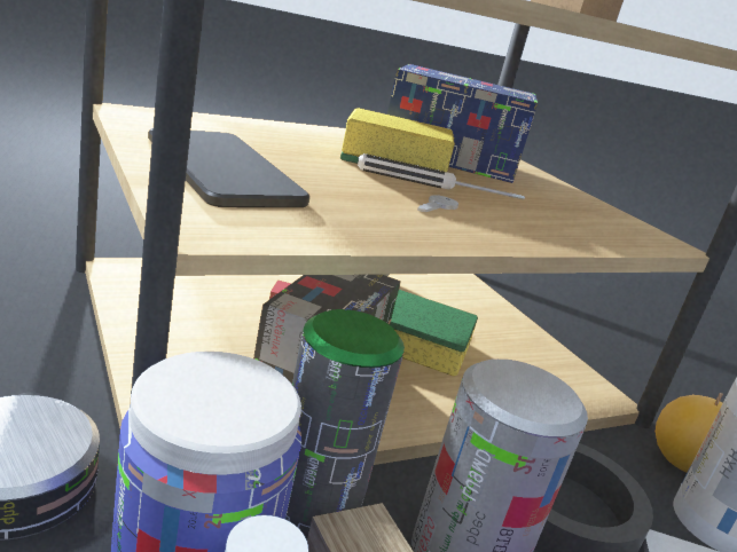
- camera range to the jar at <202, 456>: 0.27 m.
- measured depth of the key at <438, 204>: 0.49 m.
- camera range to the surface at <337, 233>: 0.40 m.
